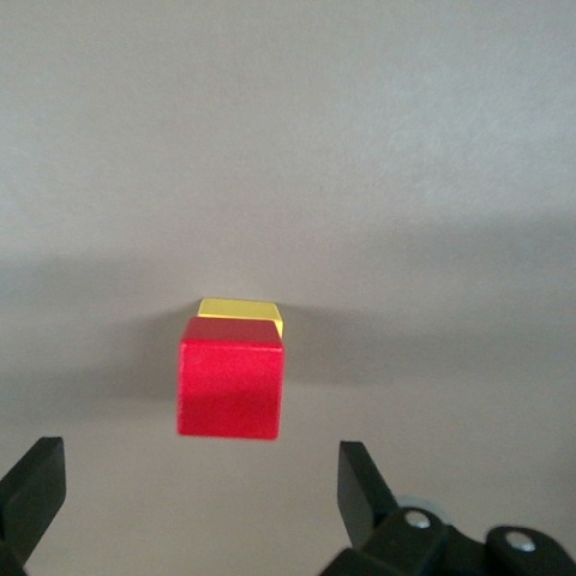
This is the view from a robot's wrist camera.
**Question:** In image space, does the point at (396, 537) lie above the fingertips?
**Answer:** no

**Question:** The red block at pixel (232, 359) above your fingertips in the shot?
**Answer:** yes

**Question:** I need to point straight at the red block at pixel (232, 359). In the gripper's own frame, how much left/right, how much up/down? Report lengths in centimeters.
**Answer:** right 1.1 cm and up 2.6 cm

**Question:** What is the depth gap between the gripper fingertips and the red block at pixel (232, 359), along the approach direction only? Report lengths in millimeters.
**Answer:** 58 mm

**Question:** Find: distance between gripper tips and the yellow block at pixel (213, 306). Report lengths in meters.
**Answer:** 0.140 m

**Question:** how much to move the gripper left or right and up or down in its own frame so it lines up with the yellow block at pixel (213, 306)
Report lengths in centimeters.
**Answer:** left 0.2 cm and up 4.2 cm

